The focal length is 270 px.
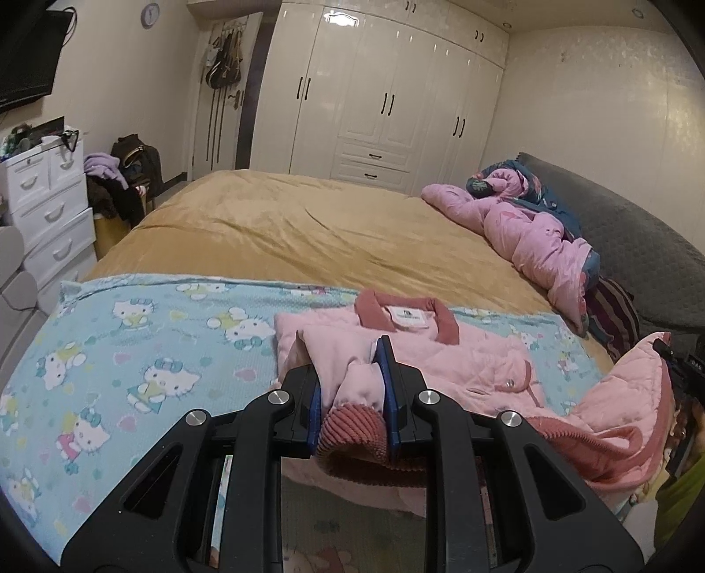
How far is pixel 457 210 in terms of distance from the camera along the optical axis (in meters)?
1.448

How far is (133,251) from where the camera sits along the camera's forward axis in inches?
22.31

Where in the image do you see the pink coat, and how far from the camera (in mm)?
(441,352), 425 mm

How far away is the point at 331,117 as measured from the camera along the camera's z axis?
216.7cm

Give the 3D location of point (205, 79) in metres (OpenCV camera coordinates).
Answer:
(-1.606, -2.212, 2.025)

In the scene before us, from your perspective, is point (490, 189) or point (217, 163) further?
point (217, 163)

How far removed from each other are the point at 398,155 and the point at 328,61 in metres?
1.172

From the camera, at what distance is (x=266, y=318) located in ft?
1.670

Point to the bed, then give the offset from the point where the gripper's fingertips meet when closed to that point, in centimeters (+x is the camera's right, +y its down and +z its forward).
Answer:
(286,228), offset (-22.1, -21.1, 75.3)

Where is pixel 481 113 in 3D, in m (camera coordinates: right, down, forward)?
(1.376, -1.786, 2.250)

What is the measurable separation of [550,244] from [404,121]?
1993 mm

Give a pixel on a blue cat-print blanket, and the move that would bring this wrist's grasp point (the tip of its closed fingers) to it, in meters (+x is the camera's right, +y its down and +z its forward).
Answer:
(146, 352), offset (-0.349, 0.087, 0.220)

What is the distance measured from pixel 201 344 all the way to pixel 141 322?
0.140m

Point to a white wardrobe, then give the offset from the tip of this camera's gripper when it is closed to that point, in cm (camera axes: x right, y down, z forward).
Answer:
[387,96], offset (33.5, -176.3, 197.1)

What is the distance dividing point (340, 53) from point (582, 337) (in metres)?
2.674

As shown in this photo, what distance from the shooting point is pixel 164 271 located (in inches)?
20.95

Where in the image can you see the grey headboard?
(639, 246)

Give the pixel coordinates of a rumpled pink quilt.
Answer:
(520, 228)

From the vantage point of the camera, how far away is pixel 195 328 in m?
0.434

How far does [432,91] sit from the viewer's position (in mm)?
2102

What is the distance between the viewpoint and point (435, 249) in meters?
1.029

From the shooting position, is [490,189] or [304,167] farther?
[304,167]

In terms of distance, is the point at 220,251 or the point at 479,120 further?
the point at 479,120
